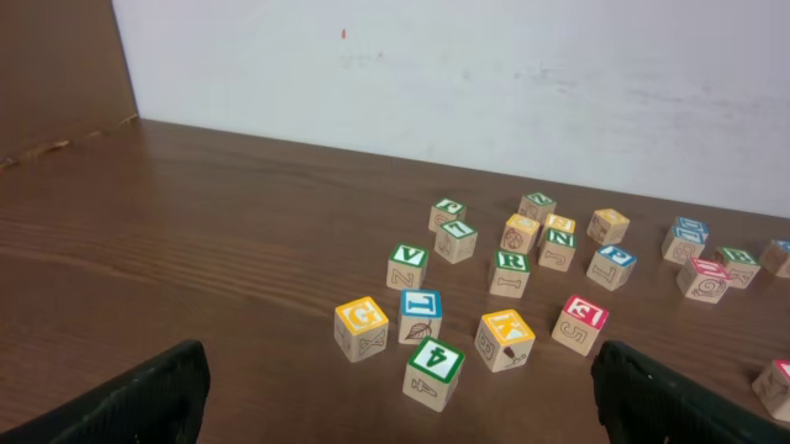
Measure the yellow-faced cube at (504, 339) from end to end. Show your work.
Actual size ≈ 4.4 cm
Edge pixels: (475, 346), (533, 333)
Size in pixels = √((533 − 475)² + (346 − 333)²) = 59 px
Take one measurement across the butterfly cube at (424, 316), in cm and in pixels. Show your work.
Actual size ≈ 3.1 cm
Edge pixels: (399, 316), (441, 316)
Size in pixels = 441 − 399 = 42 px
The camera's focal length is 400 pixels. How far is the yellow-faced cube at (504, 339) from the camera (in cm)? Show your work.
Distance = focal length × actual size / size in pixels = 400 × 4.4 / 59 = 29.8 cm
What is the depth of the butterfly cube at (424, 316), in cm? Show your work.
Distance = focal length × actual size / size in pixels = 400 × 3.1 / 42 = 29.5 cm
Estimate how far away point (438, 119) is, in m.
0.588
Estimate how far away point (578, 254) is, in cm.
44.1
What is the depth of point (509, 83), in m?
0.548
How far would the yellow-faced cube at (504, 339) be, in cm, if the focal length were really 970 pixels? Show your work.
Distance = focal length × actual size / size in pixels = 970 × 4.4 / 59 = 72.3 cm
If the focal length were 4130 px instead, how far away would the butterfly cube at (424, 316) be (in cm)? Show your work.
Distance = focal length × actual size / size in pixels = 4130 × 3.1 / 42 = 304.8 cm
